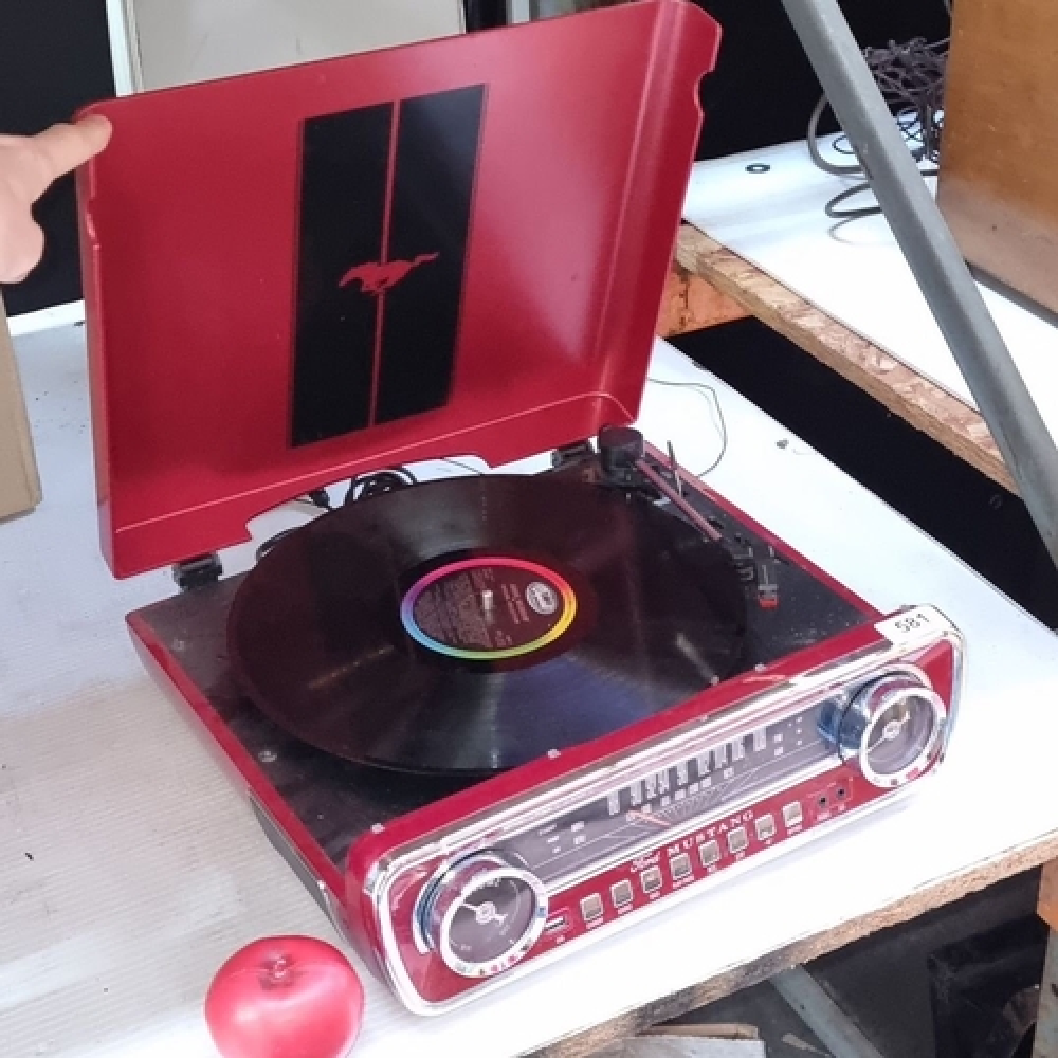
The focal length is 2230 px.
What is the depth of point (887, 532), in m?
1.503
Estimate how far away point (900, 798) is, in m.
1.255
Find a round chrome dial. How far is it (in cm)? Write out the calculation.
Position in the image: (483, 915)
Edge pixels: (430, 946), (538, 879)
Apparent span = sqrt((538 - 430)^2 + (946 - 879)^2) = 127 px
Actual span: about 6.4 cm
Depth = focal length * actual span / apparent span = 2230 * 6.4 / 127 = 112.4 cm
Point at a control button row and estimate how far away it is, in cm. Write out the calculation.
Position in the image: (684, 862)
Edge pixels: (580, 913), (800, 811)
Apparent span = sqrt((800 - 580)^2 + (913 - 811)^2) = 242 px
Actual span: about 12.9 cm
Depth = focal length * actual span / apparent span = 2230 * 12.9 / 242 = 118.9 cm
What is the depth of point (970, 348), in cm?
130.7
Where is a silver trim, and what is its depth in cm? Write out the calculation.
Position in the image: (657, 760)
Edge pixels: (381, 938), (961, 637)
Apparent span = sqrt((961 - 381)^2 + (938 - 637)^2) = 653 px
Actual span: about 34.0 cm
Depth = focal length * actual span / apparent span = 2230 * 34.0 / 653 = 116.1 cm
